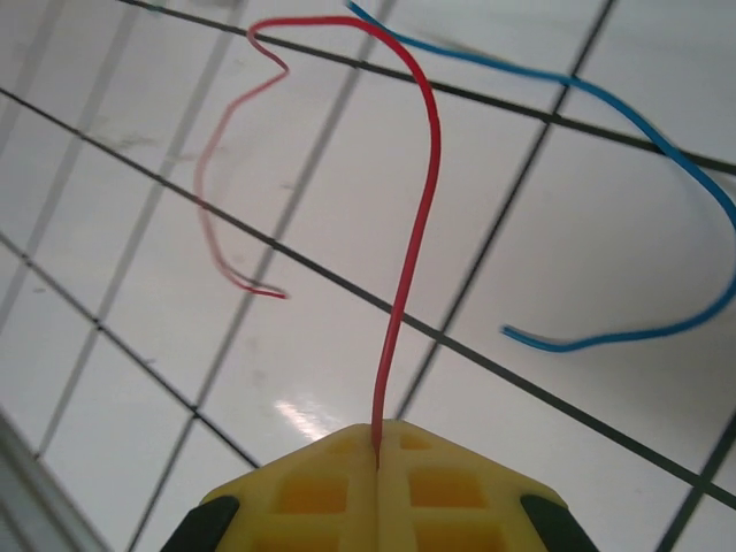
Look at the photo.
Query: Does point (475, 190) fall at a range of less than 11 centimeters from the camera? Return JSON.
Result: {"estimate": false}
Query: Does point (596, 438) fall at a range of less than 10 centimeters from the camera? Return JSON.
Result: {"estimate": false}
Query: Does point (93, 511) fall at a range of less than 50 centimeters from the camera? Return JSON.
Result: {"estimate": true}
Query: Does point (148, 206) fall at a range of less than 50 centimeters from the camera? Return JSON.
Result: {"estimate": true}
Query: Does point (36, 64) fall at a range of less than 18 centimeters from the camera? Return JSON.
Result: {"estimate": false}
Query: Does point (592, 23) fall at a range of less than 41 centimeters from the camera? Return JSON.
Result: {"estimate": true}
